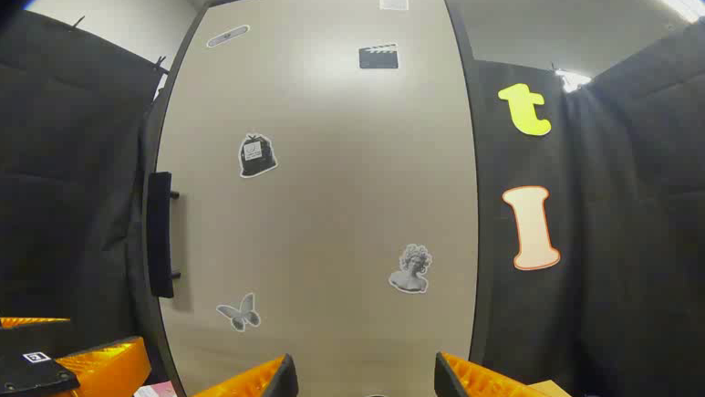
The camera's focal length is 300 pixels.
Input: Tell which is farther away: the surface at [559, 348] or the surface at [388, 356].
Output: The surface at [559, 348]
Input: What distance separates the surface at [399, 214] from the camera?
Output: About 28.8cm
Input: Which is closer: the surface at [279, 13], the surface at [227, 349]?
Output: The surface at [227, 349]
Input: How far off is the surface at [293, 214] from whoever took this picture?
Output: About 29.2cm
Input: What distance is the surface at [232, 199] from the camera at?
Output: About 29.5cm
